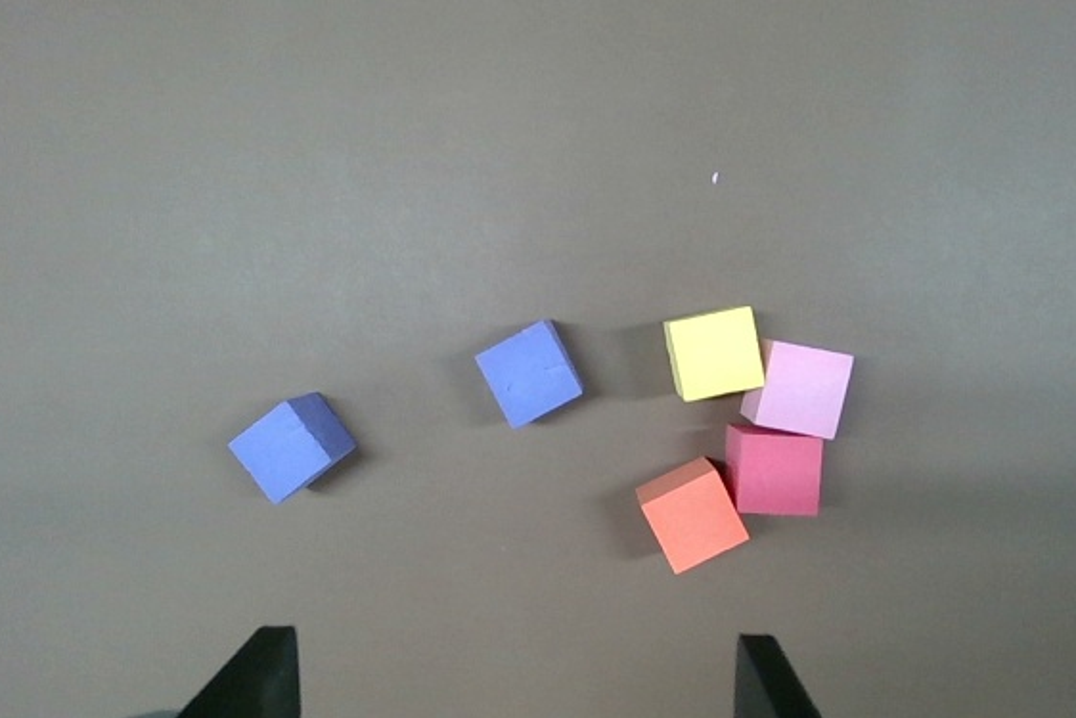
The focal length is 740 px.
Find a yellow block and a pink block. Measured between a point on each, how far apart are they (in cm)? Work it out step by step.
Yellow block: pixel (715, 345), depth ≈ 53.8 cm
Pink block: pixel (799, 401), depth ≈ 54.2 cm
Offset across the image ≈ 7.4 cm
Depth offset = 54.2 − 53.8 = 0.4 cm
Total distance = √(offset across the image² + depth offset²) = √(7.4² + 0.4²) = 7.4 cm
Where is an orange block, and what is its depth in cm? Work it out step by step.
Pixel: (688, 506)
Edge pixels: (670, 471), (713, 557)
Size in the image = √((713 − 670)² + (557 − 471)²) = 96 px
Real size ≈ 7.3 cm
Depth = focal length × real size / size in the image = 740 × 7.3 / 96 = 56.3 cm
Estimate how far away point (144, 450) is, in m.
0.633
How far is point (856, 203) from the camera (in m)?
0.584
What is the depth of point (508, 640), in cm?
63.3
